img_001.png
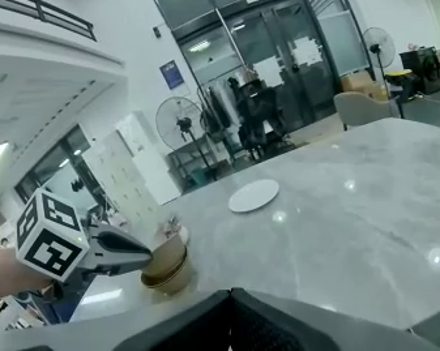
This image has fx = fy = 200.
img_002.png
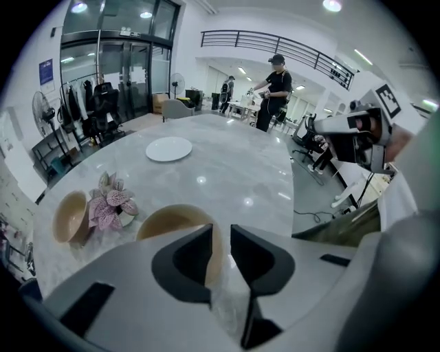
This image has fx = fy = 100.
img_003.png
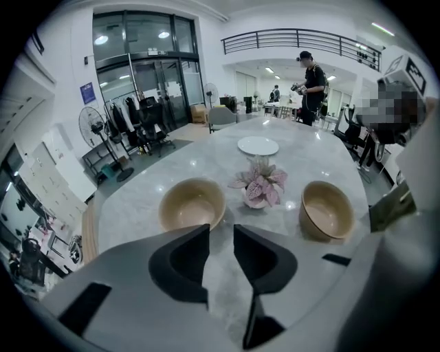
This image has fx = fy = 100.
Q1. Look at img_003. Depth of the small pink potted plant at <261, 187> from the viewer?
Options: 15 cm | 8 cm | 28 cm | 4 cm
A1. 15 cm

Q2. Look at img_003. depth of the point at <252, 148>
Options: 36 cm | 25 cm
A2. 36 cm

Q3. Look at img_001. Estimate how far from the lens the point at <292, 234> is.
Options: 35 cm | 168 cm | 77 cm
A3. 35 cm

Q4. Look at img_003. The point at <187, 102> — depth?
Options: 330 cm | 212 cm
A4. 330 cm

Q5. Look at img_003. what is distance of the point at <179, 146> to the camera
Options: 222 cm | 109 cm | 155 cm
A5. 222 cm

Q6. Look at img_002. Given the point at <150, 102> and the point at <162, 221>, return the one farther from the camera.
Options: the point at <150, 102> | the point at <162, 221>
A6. the point at <150, 102>

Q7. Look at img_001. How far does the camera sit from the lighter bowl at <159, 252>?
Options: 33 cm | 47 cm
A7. 33 cm

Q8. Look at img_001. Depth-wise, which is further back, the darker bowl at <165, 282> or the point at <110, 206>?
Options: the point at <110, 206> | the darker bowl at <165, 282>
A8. the point at <110, 206>

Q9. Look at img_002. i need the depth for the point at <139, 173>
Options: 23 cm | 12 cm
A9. 23 cm

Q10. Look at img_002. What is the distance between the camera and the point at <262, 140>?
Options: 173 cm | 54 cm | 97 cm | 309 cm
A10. 54 cm

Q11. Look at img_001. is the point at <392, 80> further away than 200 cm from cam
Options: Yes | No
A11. Yes

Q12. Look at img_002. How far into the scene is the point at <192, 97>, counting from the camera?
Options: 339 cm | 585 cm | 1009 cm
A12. 339 cm

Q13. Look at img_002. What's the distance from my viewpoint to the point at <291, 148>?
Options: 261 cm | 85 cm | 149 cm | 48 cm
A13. 261 cm

